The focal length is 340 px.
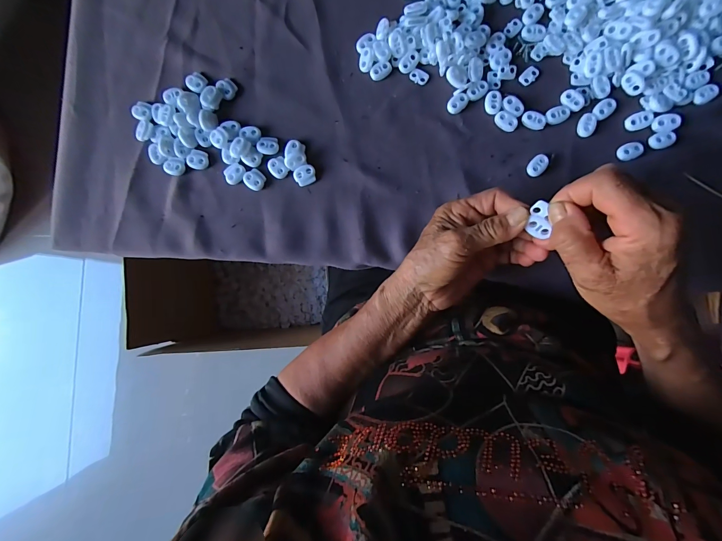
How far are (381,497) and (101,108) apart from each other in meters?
0.446

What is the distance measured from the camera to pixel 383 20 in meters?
0.333

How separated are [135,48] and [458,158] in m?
0.362

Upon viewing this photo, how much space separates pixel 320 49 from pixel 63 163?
295 mm

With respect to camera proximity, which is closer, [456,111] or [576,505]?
[576,505]

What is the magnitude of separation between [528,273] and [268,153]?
28.7cm

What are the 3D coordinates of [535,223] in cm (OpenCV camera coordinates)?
(12.6, -3.4, 24.3)

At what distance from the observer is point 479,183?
0.328m

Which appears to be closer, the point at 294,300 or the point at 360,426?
the point at 360,426

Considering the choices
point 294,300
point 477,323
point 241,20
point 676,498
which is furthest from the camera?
point 294,300

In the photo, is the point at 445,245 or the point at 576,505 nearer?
the point at 576,505

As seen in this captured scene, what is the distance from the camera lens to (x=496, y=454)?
0.195m

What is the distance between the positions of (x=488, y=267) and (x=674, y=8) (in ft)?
0.921

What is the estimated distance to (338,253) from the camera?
1.105 ft

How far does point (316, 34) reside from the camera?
1.133ft

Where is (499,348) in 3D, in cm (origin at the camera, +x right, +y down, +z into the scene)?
(11.5, 6.5, 28.2)

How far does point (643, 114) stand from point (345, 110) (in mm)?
282

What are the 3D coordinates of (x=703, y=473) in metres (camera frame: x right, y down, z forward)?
(0.203, 0.120, 0.200)

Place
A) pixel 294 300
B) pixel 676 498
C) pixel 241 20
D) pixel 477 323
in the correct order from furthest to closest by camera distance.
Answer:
pixel 294 300
pixel 241 20
pixel 477 323
pixel 676 498

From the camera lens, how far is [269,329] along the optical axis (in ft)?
2.778

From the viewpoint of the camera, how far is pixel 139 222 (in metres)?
0.351

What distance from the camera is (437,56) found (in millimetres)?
324

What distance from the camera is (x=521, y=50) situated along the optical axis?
0.329 metres
